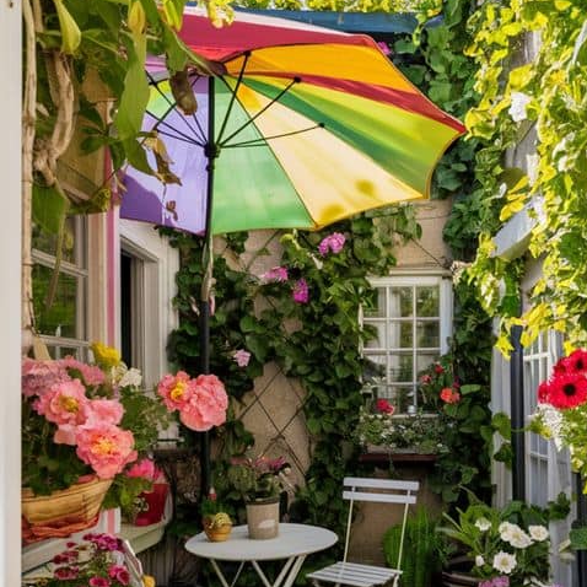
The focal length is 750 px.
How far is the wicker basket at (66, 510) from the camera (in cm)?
122.7
